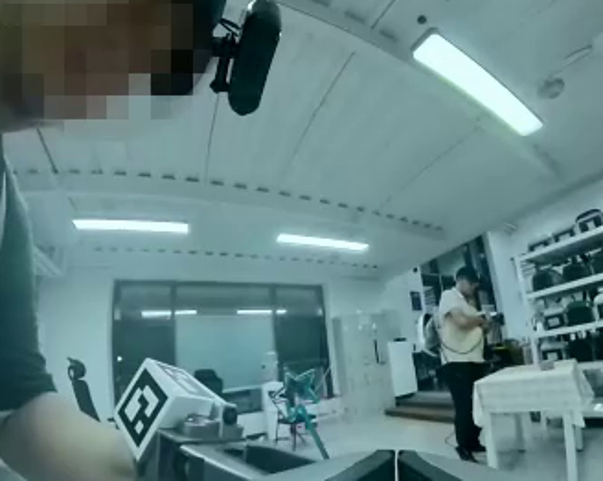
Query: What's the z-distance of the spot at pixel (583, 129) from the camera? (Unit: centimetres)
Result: 173.7
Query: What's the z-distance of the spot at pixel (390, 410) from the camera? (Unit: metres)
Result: 3.891
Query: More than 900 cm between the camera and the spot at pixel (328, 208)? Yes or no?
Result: no
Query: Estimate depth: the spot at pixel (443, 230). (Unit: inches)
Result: 154.7
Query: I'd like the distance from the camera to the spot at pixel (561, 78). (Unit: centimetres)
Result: 145.7
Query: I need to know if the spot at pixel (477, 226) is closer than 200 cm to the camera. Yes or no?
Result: no
